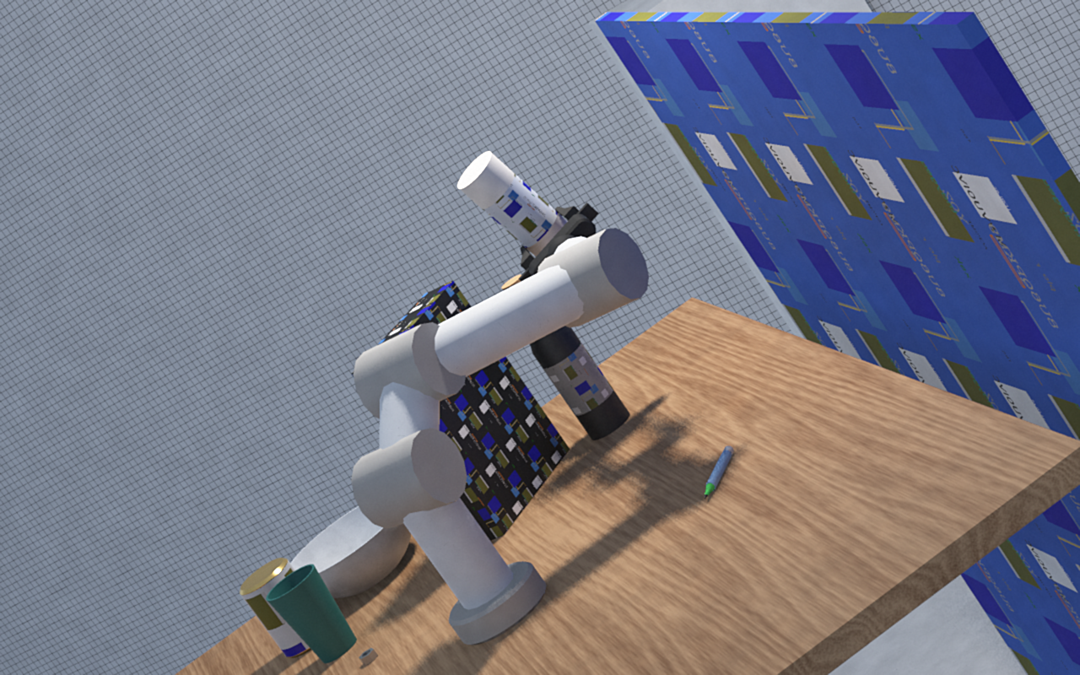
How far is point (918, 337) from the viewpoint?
10.742 ft

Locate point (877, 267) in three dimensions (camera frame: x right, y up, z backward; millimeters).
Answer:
(403, 84, -3234)

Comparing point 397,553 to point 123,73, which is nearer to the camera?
point 397,553

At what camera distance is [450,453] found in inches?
119.41

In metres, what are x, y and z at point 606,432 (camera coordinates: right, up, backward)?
(0.085, -0.121, -3.460)

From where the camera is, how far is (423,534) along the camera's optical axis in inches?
119.13

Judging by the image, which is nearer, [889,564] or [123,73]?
[889,564]

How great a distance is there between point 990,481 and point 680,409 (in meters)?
0.84

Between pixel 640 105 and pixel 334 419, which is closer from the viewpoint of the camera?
pixel 640 105

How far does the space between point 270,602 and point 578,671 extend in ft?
2.09

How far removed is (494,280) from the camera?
234.74 inches

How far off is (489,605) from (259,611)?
48.7 centimetres

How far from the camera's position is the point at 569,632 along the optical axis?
2906mm

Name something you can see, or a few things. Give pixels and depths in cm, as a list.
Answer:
- marker (719,470): 304.7 cm
- bowl (361,562): 344.4 cm

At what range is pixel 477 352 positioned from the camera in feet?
10.11

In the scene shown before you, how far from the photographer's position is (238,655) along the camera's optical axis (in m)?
3.60

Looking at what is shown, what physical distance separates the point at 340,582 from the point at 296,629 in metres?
0.15

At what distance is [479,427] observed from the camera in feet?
11.11
